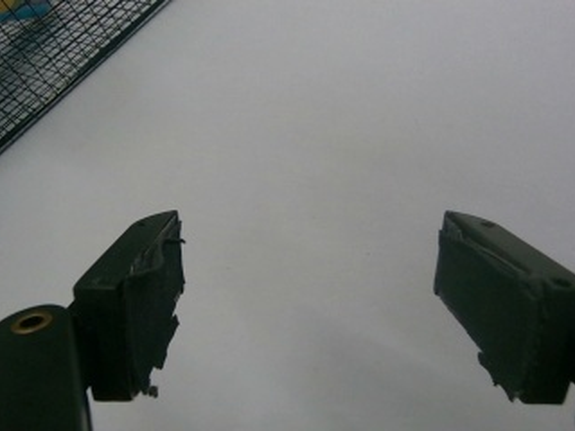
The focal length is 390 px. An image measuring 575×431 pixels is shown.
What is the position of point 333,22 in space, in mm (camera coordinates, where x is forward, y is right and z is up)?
(288, 34, 143)

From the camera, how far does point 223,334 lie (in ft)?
0.575

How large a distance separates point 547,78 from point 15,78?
0.410 metres

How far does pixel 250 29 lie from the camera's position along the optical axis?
0.306m

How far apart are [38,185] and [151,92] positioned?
103 mm

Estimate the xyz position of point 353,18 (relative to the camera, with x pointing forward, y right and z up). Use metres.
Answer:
(0.286, 0.048, 0.144)

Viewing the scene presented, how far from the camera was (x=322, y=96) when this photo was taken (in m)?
0.247

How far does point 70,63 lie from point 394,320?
0.333m

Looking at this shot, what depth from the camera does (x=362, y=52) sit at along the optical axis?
0.861 feet

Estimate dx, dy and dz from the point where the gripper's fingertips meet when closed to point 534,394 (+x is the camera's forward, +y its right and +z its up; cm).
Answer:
(-4.8, 3.5, -2.3)

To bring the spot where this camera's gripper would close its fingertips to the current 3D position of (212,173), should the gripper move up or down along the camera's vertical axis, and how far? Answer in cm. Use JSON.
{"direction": "up", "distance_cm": 3.1}

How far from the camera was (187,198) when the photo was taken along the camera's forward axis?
224 millimetres

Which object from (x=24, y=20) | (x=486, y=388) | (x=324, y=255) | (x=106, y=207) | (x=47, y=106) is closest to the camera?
(x=486, y=388)

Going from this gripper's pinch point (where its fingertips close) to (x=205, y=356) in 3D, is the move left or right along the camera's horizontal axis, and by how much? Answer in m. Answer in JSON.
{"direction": "left", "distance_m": 0.042}

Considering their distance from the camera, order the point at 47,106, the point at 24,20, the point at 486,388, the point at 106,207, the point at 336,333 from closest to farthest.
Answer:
the point at 486,388
the point at 336,333
the point at 106,207
the point at 47,106
the point at 24,20

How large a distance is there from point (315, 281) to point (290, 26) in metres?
0.210

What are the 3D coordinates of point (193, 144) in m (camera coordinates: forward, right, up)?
(0.247, -0.060, 0.045)

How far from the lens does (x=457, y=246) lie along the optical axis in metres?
0.083

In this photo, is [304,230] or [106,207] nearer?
[304,230]

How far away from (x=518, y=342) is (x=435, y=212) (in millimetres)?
127

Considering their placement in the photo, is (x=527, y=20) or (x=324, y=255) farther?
(x=527, y=20)

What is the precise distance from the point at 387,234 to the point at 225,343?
9.0 cm

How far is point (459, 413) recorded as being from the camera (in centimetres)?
14.2

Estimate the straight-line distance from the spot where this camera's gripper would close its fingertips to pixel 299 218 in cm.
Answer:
8.8

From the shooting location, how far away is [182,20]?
0.335m

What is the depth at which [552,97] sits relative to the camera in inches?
8.22

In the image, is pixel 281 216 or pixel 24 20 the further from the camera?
pixel 24 20
